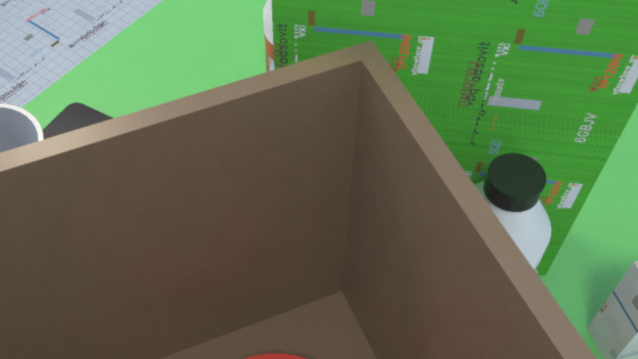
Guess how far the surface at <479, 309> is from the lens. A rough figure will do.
30 cm, roughly.
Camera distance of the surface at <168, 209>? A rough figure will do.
36 cm from the camera.
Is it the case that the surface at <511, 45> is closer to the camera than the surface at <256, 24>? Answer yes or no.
yes
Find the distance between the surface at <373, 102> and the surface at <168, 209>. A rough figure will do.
roughly 11 cm
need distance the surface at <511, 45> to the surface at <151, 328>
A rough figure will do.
I'd say 26 cm.
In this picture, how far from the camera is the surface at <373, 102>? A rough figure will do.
34 cm.
